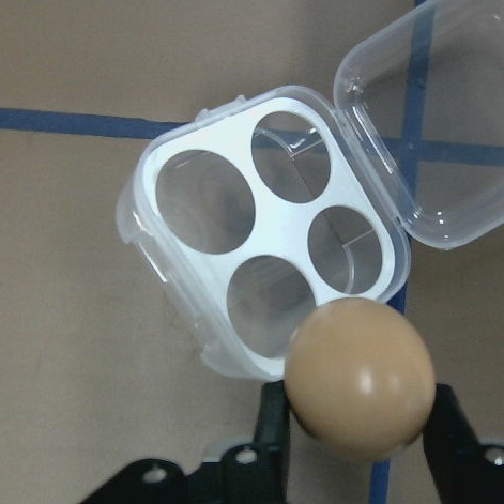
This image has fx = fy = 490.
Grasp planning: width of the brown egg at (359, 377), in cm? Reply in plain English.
To grasp the brown egg at (359, 377), the gripper must open about 4.4 centimetres.
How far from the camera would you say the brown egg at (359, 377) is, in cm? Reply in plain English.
The depth of the brown egg at (359, 377) is 12.9 centimetres.
